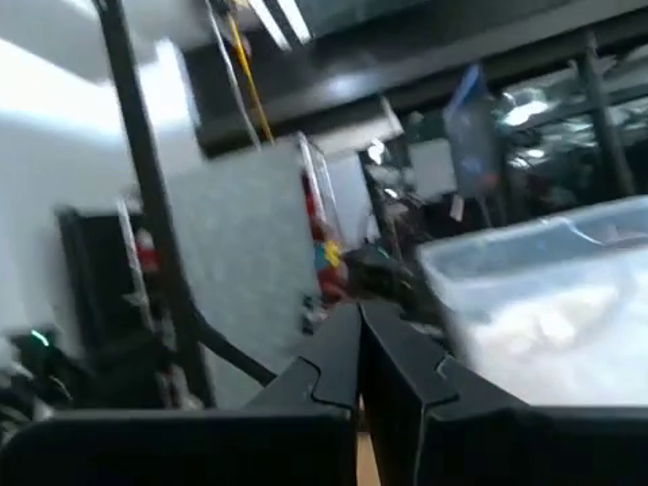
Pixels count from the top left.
Measured in 3D, the distance from the surface at column 176, row 456 to the surface at column 390, row 435 is 5 cm.
The camera depth at the surface at column 176, row 456 is 3 cm.
In this image, the depth of the surface at column 382, row 343 is roughly 8 cm.
In the depth comparison of the surface at column 424, row 29 and the surface at column 390, row 435, the closer one is the surface at column 390, row 435.
Measured point to point, the surface at column 467, row 26 and the surface at column 427, row 83 are 53 cm apart.
The camera's distance to the surface at column 400, row 168 comes out to 354 cm.
The distance separating the surface at column 400, row 168 and the surface at column 424, row 29 is roughly 117 cm.
From the viewpoint of this photo, the surface at column 467, row 26 is 354 cm away.
